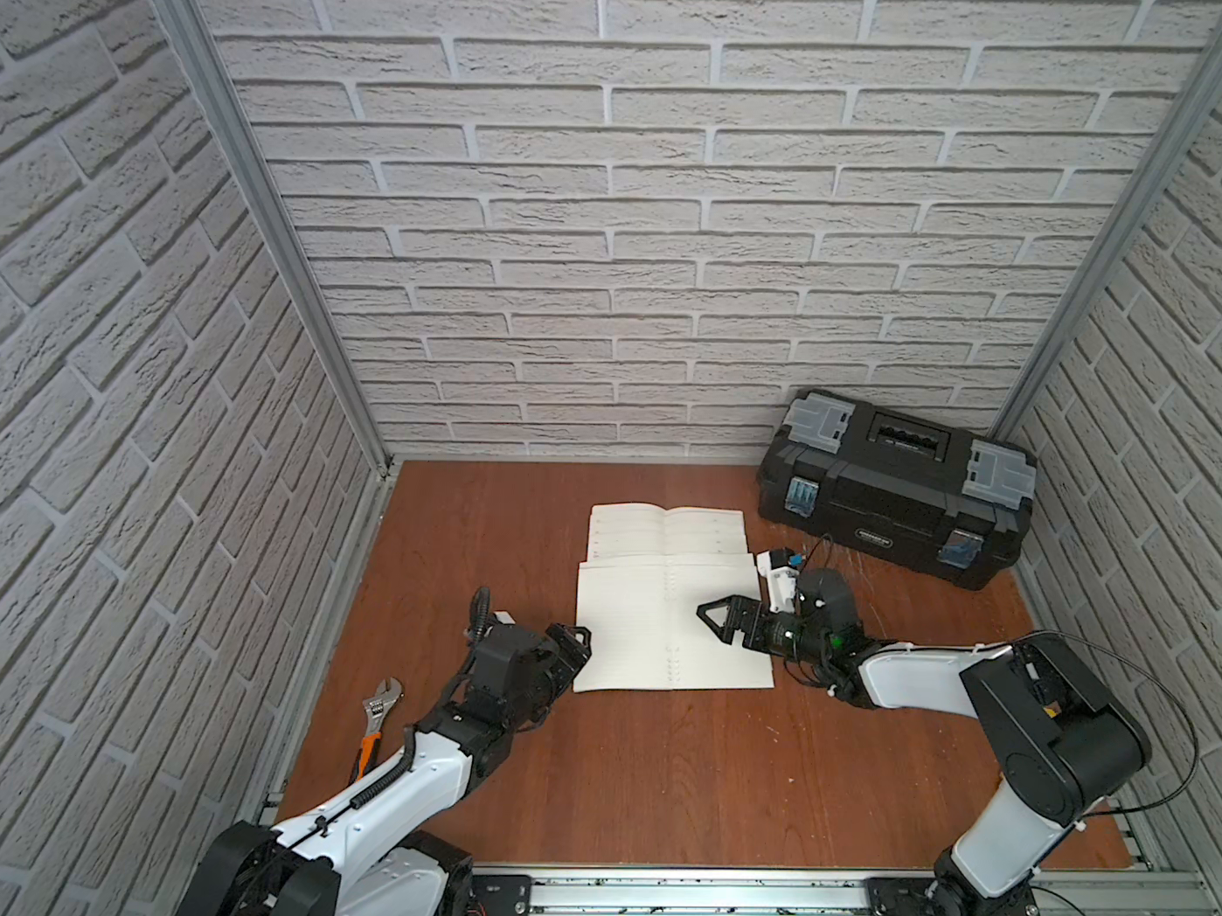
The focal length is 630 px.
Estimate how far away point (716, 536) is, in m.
1.099
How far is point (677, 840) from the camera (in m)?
0.810
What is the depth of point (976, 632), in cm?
100.1
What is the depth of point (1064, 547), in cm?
103.6
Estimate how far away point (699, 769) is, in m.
0.864
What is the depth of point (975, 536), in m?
0.949
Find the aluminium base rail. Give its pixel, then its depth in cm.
(839, 902), 77.1 cm
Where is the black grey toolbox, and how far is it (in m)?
(938, 502), 0.957 m
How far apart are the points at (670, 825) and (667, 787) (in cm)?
4.6
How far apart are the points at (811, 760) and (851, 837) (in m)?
0.105
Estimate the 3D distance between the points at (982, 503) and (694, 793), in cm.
59.0
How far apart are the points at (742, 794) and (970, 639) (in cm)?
44.2
